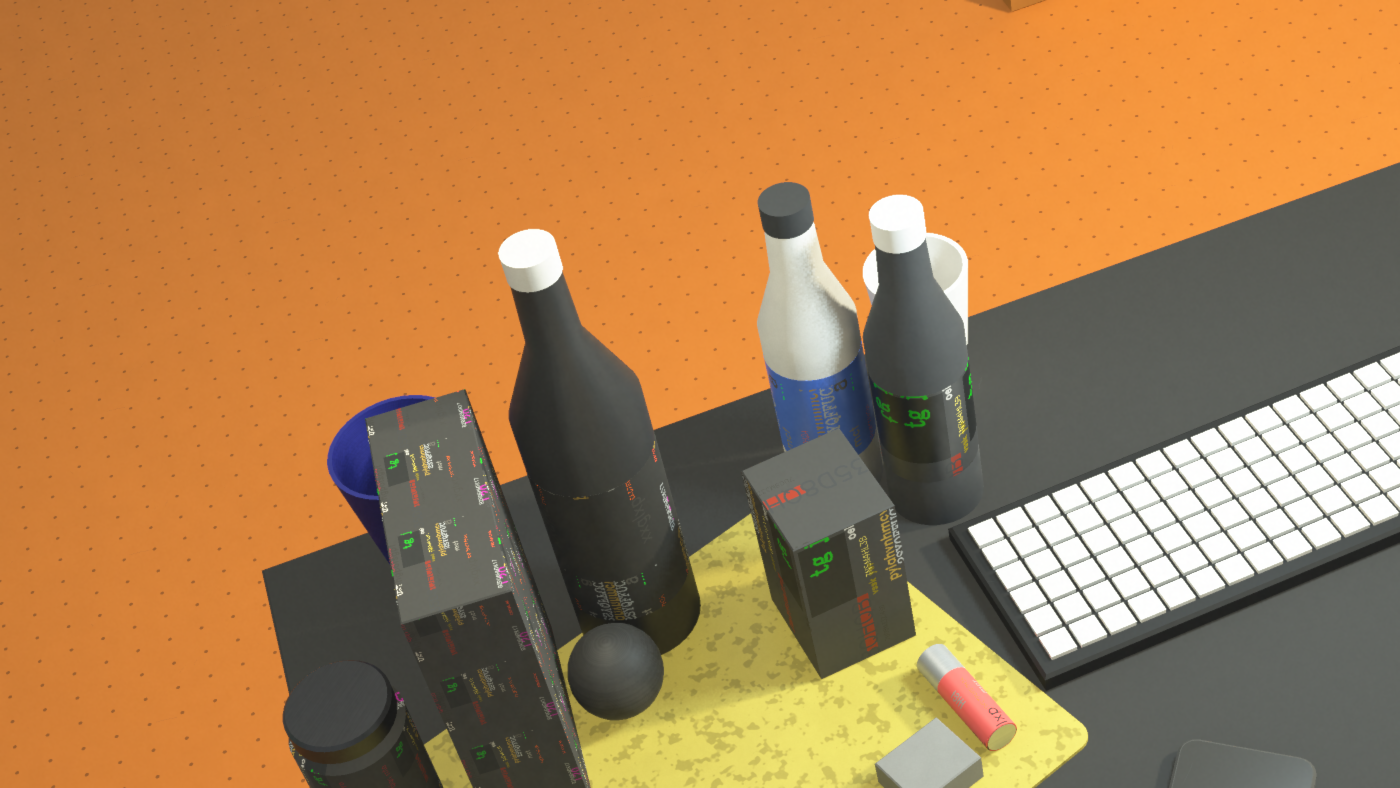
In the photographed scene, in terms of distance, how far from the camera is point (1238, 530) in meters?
1.234

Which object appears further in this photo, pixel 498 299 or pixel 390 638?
pixel 498 299

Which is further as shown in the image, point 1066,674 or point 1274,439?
point 1274,439

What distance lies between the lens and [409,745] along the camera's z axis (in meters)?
1.136

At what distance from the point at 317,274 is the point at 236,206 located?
0.204 m

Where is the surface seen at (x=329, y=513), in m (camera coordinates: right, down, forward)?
(-0.403, 0.130, 2.270)

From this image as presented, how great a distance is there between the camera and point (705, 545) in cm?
132.2

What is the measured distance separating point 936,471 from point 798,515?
0.136 m

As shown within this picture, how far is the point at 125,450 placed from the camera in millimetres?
2400

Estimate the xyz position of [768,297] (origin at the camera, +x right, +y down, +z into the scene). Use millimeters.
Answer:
(40, -57, 1225)

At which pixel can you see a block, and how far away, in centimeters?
[930,761], 115.1 centimeters

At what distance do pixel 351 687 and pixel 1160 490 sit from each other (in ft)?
1.633

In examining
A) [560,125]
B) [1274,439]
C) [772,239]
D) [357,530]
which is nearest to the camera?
[772,239]

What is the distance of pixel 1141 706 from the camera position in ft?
3.868

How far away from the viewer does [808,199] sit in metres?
1.178

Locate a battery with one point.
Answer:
[966, 697]

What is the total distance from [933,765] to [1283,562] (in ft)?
0.805

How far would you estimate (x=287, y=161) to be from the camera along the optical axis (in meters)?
2.743

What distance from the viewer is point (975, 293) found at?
7.658 ft
